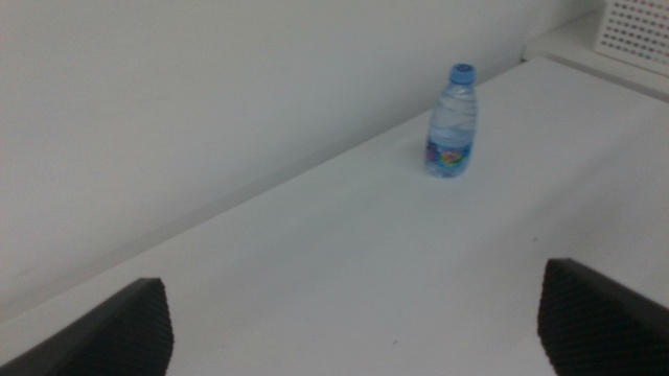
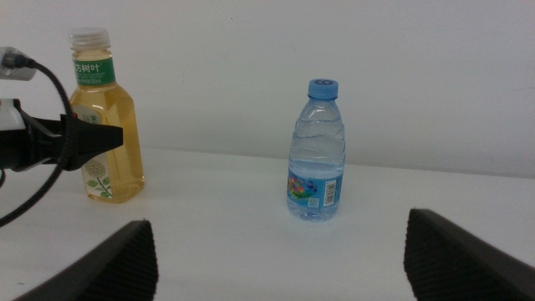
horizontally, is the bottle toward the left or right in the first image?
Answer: right
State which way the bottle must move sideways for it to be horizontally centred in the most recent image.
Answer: right
